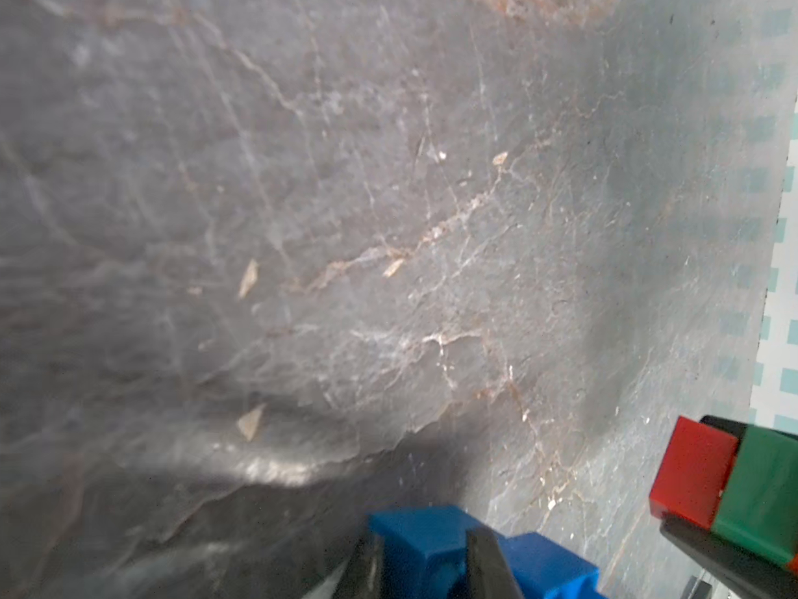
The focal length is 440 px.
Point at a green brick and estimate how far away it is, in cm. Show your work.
Pixel: (769, 494)
Opposite edges: (751, 550), (789, 438)
Apparent size = sqrt((789 - 751)^2 + (550 - 438)^2) = 118 px
Physical size ≈ 3.4 cm
Distance = focal length * physical size / apparent size = 440 * 3.4 / 118 = 12.7 cm
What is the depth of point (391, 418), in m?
0.105
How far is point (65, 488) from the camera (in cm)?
6.1
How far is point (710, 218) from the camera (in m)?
0.295
